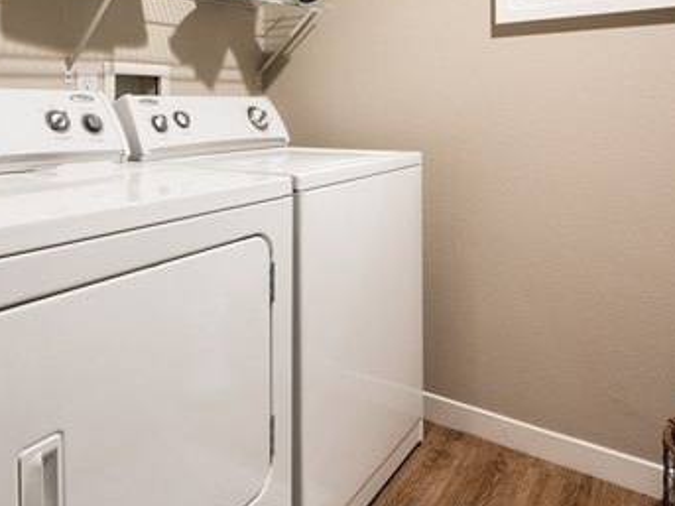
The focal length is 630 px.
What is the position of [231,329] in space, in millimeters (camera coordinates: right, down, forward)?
(-192, 137, 1115)

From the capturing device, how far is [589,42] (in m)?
1.81

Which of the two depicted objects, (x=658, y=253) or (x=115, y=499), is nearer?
(x=115, y=499)

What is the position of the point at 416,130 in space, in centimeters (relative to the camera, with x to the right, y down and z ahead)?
(26, -41, 214)

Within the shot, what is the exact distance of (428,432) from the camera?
219 cm

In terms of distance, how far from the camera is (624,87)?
1778mm

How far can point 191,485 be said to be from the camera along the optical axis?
1049 mm

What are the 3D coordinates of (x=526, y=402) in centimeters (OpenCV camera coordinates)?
(59, 47, 206)

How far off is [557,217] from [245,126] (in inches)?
38.7

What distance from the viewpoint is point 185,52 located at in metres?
2.09

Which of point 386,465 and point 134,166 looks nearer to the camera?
point 134,166

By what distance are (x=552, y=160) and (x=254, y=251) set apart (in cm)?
111

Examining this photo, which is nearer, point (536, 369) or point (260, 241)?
point (260, 241)

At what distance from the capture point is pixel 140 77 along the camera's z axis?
1937 mm

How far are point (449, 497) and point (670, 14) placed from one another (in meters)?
1.43

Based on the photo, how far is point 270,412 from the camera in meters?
1.25

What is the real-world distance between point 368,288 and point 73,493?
3.13 feet

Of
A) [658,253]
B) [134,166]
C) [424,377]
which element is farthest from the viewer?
[424,377]

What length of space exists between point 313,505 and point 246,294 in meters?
0.58

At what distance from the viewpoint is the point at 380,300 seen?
172cm

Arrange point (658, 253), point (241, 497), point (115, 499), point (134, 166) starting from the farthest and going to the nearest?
point (658, 253), point (134, 166), point (241, 497), point (115, 499)

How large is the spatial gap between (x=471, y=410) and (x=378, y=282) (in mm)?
719

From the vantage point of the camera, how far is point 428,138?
2.12m
